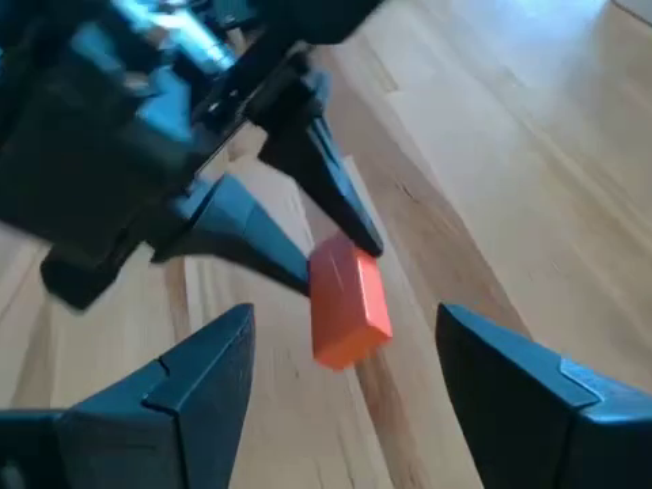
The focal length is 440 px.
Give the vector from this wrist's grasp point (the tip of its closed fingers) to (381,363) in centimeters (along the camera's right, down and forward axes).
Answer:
(2.2, 4.2, 11.8)

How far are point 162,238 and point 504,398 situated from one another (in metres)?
0.124

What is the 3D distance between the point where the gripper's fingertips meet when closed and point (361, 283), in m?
0.044

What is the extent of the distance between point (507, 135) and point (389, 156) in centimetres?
7.8

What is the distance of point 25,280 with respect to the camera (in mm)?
319

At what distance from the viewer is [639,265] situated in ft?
0.744

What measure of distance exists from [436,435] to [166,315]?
172mm

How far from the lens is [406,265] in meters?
0.256

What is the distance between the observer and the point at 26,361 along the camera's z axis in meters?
0.277

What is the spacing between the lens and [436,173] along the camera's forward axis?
290mm

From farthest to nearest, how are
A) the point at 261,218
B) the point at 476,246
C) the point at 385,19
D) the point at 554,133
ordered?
the point at 385,19, the point at 554,133, the point at 476,246, the point at 261,218

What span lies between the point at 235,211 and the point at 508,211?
0.554 feet

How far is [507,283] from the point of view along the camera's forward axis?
9.34 inches

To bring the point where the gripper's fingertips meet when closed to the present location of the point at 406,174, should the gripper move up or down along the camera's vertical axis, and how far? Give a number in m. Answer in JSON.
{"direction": "up", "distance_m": 0.065}

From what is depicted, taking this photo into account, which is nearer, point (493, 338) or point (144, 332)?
point (493, 338)

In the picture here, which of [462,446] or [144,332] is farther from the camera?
[144,332]

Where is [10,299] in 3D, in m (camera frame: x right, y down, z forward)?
(-0.231, 0.040, 0.310)

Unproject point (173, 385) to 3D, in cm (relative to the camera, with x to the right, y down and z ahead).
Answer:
(-2.3, 2.1, 6.5)

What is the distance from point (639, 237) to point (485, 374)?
0.670 feet

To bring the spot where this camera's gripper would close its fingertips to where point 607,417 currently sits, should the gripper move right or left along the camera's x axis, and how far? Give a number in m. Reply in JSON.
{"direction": "right", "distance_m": 0.030}

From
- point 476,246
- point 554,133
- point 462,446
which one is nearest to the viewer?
point 462,446

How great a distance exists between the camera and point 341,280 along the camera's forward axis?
0.523ft

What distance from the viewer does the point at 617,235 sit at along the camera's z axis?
0.238 m

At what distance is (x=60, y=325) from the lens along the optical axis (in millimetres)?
288

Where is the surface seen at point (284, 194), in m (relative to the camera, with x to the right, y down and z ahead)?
(-0.029, -0.035, 0.310)

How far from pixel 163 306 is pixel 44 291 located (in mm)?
105

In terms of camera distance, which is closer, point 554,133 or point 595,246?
point 595,246
